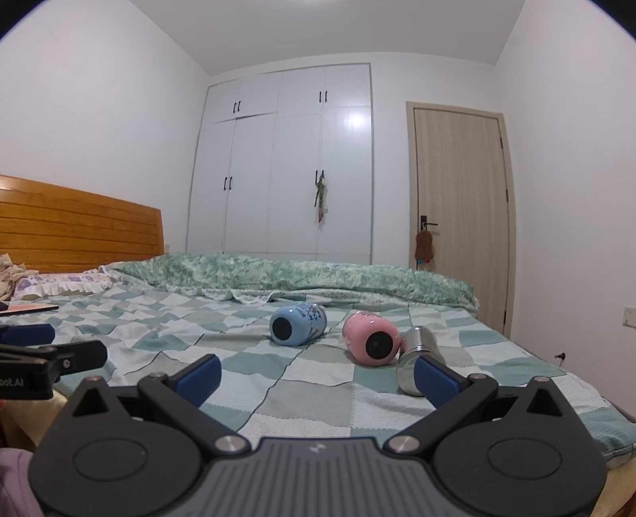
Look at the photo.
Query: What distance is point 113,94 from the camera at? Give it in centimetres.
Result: 142.3
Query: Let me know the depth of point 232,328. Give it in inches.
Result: 26.5
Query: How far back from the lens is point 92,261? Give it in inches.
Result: 56.8
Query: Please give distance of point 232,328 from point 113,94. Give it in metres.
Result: 2.159
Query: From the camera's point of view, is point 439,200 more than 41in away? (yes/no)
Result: yes
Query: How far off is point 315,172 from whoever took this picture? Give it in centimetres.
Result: 238.1
